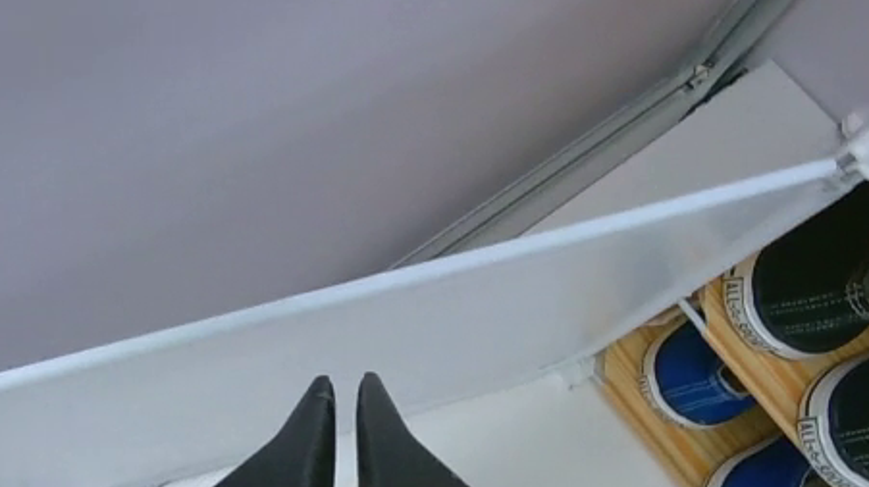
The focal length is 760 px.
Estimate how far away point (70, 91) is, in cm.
19.3
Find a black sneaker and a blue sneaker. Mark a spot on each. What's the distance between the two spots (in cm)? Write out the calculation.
Black sneaker: at (825, 281), depth ≈ 32.1 cm
Blue sneaker: at (688, 384), depth ≈ 45.7 cm
Gap across the image ≈ 6.0 cm
Depth gap = 45.7 - 32.1 = 13.6 cm
Total distance = sqrt(gap across the image^2 + depth gap^2) = sqrt(6.0^2 + 13.6^2) = 14.9 cm
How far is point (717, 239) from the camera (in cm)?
25.7
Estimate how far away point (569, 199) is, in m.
0.569
